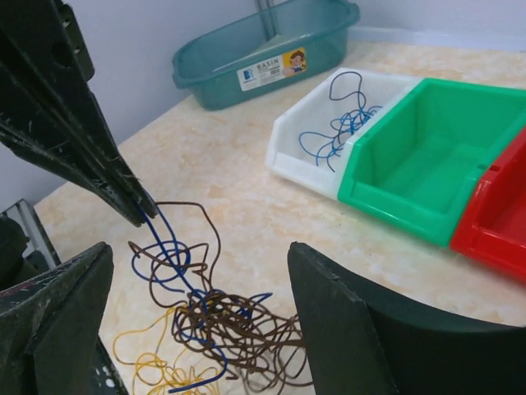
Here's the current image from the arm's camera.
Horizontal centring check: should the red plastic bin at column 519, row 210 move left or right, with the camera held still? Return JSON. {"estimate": "left"}
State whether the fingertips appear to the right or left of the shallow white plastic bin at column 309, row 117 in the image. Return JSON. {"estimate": "left"}
